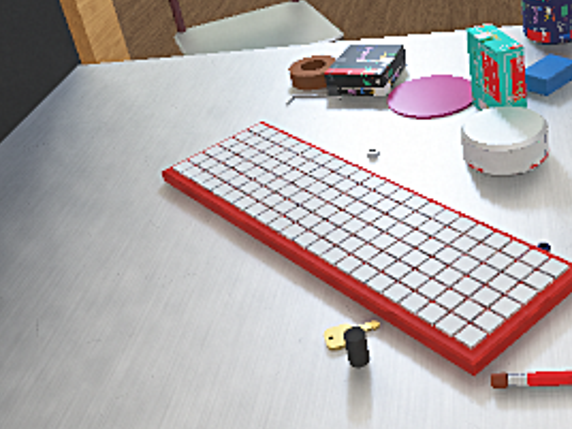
The z-distance from the camera to the can near column 504, row 141 is 74.4 centimetres.
The spot at column 184, row 116 appears at a camera distance of 100.9 centimetres.
In the real scene, the keyboard near column 380, row 242 and the spot at column 489, row 165 are separated by 14.8 centimetres, point to point.
Of the pair the keyboard near column 380, row 242 and the box near column 496, row 69, the one farther out is the box.
Of the coaster near column 432, row 97 and the spot at column 526, row 118, the more distant from the viewpoint is the coaster near column 432, row 97.
For the spot at column 449, row 43 versus the spot at column 302, row 225, closer to the camera is the spot at column 302, row 225.
